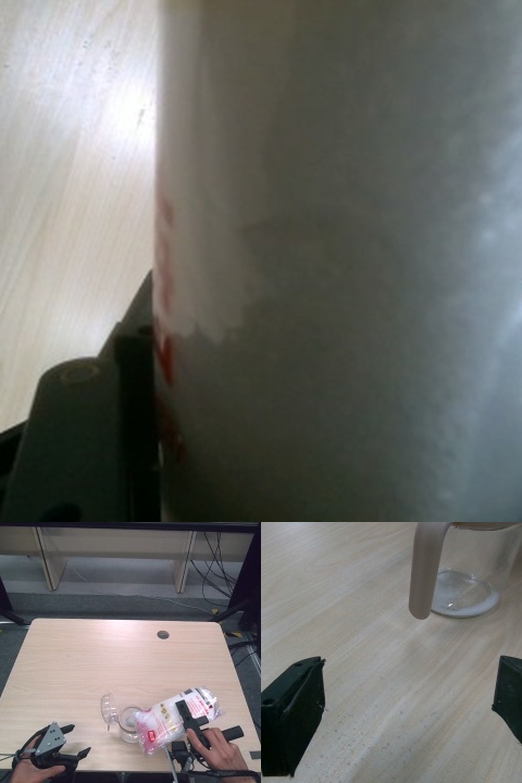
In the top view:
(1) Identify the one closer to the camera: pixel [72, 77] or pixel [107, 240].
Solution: pixel [72, 77]
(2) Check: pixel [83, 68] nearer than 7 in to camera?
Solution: No
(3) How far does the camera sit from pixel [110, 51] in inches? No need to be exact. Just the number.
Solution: 10
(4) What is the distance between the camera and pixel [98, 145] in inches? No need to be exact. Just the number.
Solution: 11
